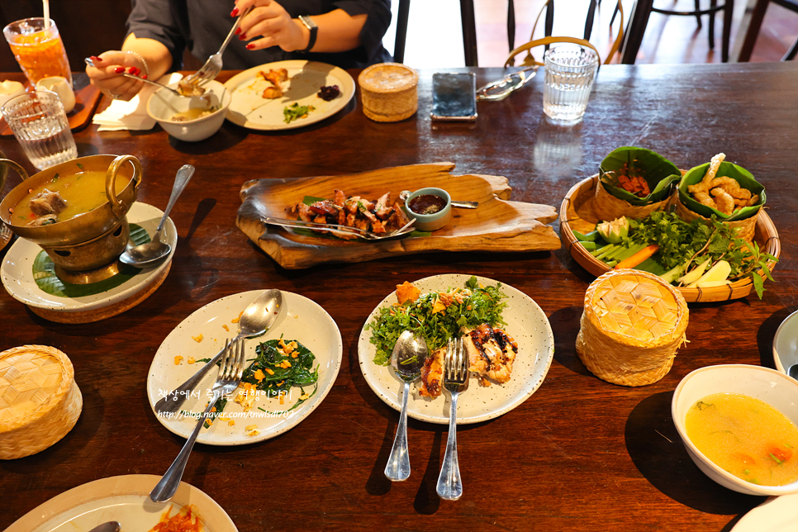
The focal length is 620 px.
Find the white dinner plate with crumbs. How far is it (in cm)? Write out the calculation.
Position in the image: (475, 395)
Opposite edges: (369, 383), (553, 342)
Apparent size = √((553 − 369)² + (383 − 342)²) = 189 px
True size ≈ 20.3 cm
Depth = focal length × true size ÷ apparent size = 620 × 20.3 ÷ 189 = 66.6 cm
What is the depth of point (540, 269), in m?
0.822
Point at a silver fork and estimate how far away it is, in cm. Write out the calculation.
Position in the image: (217, 391)
Opposite edges: (158, 501), (242, 338)
Apparent size = √((242 − 158)² + (501 − 338)²) = 183 px
True size ≈ 19.9 cm
Depth = focal length × true size ÷ apparent size = 620 × 19.9 ÷ 183 = 67.4 cm
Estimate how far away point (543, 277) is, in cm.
81.1
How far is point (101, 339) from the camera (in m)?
0.763
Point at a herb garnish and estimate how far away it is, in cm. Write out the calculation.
Position in the image: (435, 321)
Opposite edges: (371, 338), (505, 296)
Apparent size = √((505 − 371)² + (338 − 296)²) = 140 px
True size ≈ 15.9 cm
Depth = focal length × true size ÷ apparent size = 620 × 15.9 ÷ 140 = 70.4 cm
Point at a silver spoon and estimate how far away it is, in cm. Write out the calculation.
Position in the image: (408, 373)
Opposite edges: (396, 481), (411, 330)
Apparent size = √((411 − 396)² + (481 − 330)²) = 152 px
True size ≈ 16.1 cm
Depth = focal length × true size ÷ apparent size = 620 × 16.1 ÷ 152 = 65.7 cm
